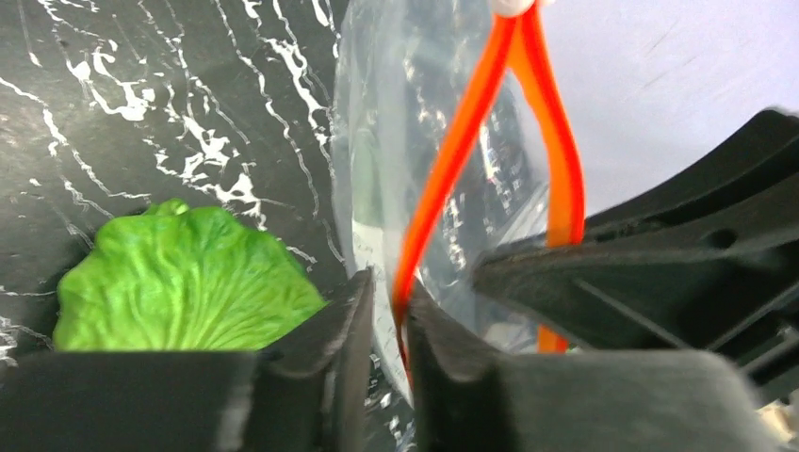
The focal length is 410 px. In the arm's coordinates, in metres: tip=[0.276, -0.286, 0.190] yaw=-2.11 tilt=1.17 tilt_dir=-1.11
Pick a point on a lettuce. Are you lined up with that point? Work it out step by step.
Lettuce: at (187, 282)
Going straight down, the gripper lands at: (242, 267)
Offset right in the image: about -0.026 m
Offset up in the image: about -0.006 m
Image right, in the arm's axes = (cos(yaw), sin(yaw)) = (cos(-2.11), sin(-2.11)) = (-0.513, -0.858)
Image up, in the arm's axes = (-sin(yaw), cos(yaw)) = (0.858, -0.513)
Move = offset right * image right + offset up * image up = -0.026 * (-0.513, -0.858) + (-0.006) * (0.858, -0.513) = (0.008, 0.025) m
New position = tip + move = (0.276, -0.286) + (0.008, 0.025) = (0.284, -0.261) m
Distance to move = sqrt(0.008^2 + 0.025^2) = 0.026 m
Lined up (within 0.02 m)? 0.026 >= 0.02, so no
